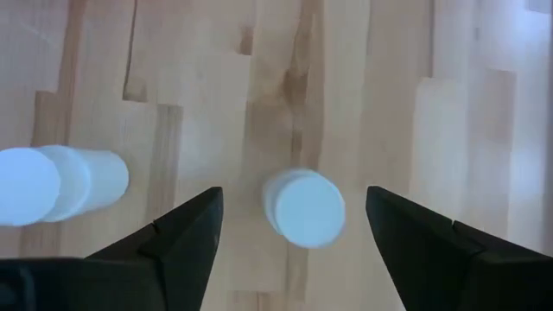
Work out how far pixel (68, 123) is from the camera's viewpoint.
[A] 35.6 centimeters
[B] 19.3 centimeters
[B] 19.3 centimeters
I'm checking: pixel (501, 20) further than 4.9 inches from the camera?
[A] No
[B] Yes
[B] Yes
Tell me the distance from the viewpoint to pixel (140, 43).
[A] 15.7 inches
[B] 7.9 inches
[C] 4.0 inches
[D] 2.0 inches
[B] 7.9 inches
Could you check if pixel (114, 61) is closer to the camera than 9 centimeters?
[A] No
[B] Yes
[A] No
